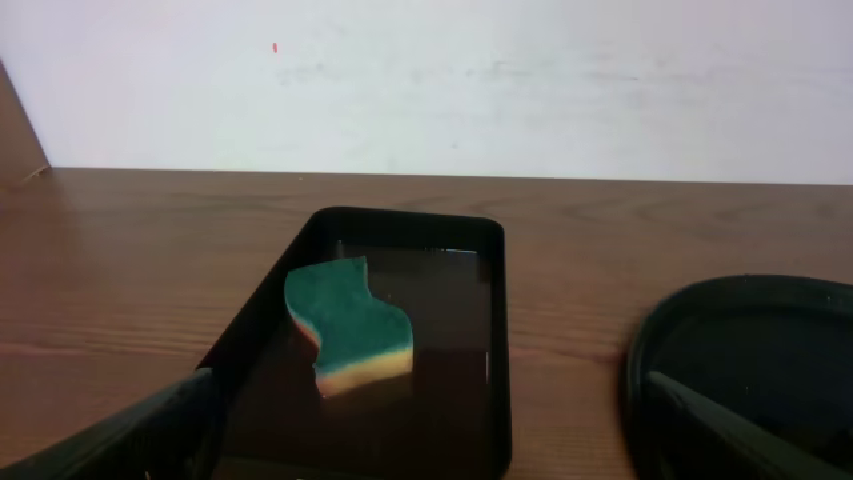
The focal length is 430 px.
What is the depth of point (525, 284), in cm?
40.2
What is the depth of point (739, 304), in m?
0.37
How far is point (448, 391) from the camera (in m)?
0.29
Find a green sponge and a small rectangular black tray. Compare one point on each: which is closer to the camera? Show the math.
Green sponge: at (356, 327), depth ≈ 30.6 cm
Small rectangular black tray: at (436, 435), depth ≈ 26.5 cm
Comparison: 26.5 < 30.6
Answer: small rectangular black tray
